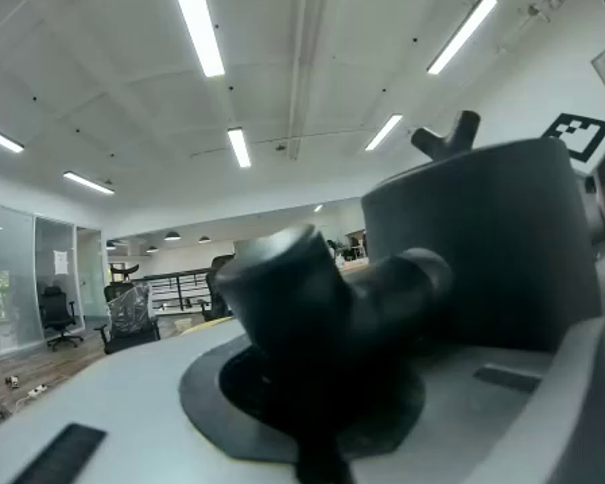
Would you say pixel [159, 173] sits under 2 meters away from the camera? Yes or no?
no
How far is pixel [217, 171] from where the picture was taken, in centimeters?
Depth: 463.6 centimeters.
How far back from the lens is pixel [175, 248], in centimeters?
The camera is 565.4 centimeters from pixel [175, 248].
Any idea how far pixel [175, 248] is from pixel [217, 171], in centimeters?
Around 286.4 centimeters.
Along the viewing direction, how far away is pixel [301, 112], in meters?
Roughly 3.244 meters from the viewpoint.
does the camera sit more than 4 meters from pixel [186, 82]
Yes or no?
no
